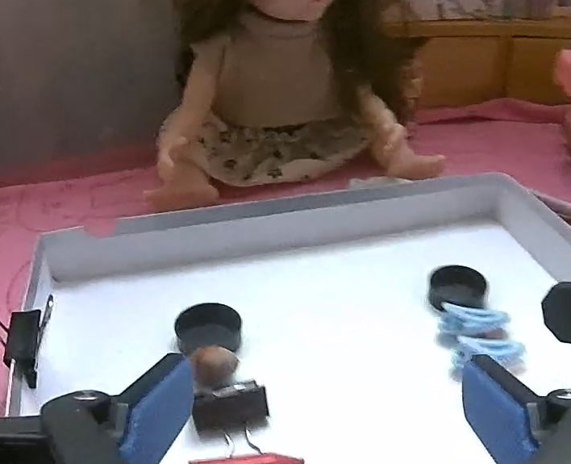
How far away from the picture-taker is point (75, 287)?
13.37 inches

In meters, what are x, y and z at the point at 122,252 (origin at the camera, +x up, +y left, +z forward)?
(-0.012, 0.097, 0.348)

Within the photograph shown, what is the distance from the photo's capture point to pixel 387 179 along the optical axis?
1.405 ft

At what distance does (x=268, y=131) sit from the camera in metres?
0.45

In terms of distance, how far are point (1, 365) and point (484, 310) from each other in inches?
10.21

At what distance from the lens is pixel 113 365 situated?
0.29 m

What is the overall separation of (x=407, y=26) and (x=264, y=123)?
18.0cm

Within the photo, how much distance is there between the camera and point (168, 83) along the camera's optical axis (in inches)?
18.86

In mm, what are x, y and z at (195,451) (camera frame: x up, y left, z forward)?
(-94, 39, 244)

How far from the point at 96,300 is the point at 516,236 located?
26.8cm

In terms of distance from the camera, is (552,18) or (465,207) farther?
(552,18)

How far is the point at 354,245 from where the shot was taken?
376 mm

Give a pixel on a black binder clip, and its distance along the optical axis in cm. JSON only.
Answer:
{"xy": [231, 406], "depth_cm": 25.1}

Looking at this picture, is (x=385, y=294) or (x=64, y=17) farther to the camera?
(x=64, y=17)

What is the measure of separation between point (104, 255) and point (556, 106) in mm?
444

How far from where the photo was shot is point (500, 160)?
48.8 cm

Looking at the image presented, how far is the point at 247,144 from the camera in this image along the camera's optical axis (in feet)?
1.50
